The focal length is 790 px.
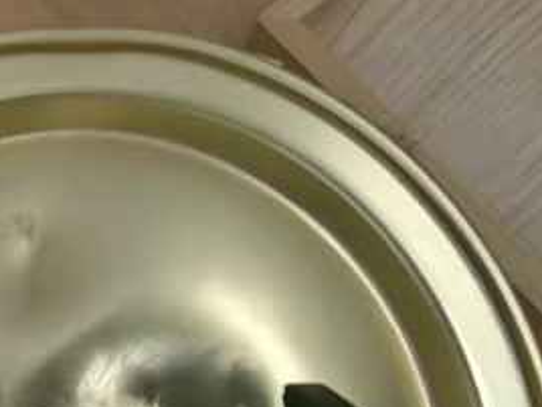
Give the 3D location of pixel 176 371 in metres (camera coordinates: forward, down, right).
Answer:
(0.137, 0.029, -0.017)

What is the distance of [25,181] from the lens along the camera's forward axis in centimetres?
14.1

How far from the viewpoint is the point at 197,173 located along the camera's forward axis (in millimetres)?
146

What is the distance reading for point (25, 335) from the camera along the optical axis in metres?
0.135

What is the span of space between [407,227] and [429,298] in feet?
0.043

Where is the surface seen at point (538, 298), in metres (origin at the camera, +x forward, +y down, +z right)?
(0.202, 0.023, 0.064)

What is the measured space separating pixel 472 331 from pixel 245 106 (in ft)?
0.186

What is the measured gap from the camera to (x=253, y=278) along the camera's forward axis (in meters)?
0.143

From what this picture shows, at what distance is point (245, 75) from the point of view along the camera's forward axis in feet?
0.483

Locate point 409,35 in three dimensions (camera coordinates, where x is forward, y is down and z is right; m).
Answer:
(0.227, -0.046, 0.037)

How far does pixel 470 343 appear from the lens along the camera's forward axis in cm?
14.5

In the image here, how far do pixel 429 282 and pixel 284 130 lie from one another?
3.8cm

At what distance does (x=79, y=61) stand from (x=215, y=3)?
0.094 meters

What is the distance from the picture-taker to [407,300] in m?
0.147

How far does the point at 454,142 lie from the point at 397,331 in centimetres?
9.0

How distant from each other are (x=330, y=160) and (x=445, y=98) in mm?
88

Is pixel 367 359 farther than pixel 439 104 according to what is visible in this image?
No

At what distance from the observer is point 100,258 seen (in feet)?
0.459

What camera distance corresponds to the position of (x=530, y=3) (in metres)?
0.235

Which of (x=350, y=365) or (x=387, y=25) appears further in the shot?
(x=387, y=25)
